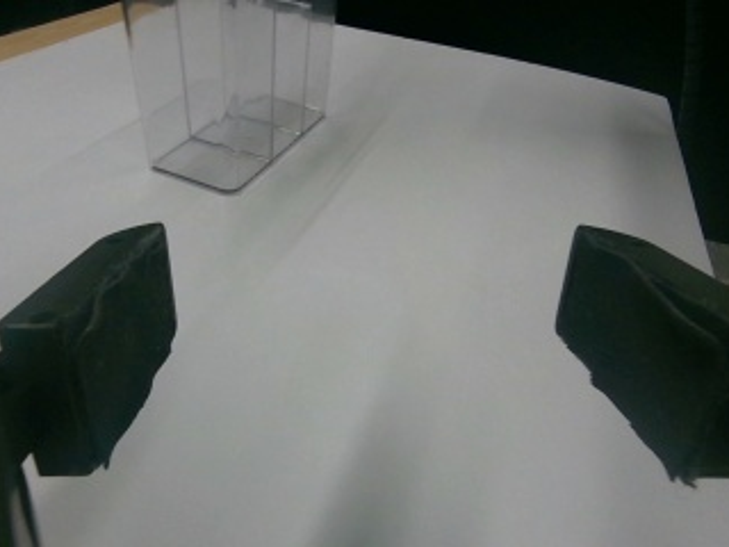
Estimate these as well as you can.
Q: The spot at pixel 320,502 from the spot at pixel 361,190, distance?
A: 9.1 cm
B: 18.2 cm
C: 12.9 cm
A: B: 18.2 cm
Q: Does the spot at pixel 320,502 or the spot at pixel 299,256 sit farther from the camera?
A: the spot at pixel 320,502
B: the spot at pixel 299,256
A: B: the spot at pixel 299,256
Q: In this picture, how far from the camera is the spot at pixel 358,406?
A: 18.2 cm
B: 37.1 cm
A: A: 18.2 cm
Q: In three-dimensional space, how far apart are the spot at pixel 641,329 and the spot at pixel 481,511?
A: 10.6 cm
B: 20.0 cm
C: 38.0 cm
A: A: 10.6 cm
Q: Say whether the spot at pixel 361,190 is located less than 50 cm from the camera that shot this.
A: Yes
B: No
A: A: Yes
